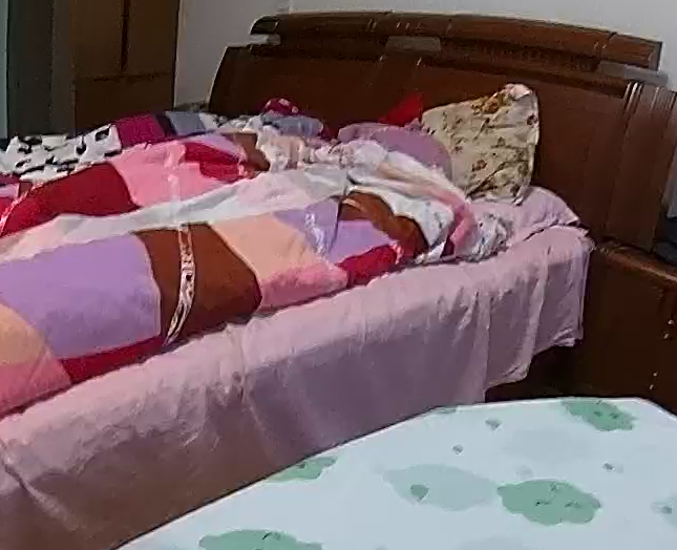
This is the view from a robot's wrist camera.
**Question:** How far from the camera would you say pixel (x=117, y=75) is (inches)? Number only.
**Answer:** 126.5

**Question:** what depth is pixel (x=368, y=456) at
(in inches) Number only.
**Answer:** 16.4

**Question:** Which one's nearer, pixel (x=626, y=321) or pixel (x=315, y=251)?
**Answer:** pixel (x=315, y=251)

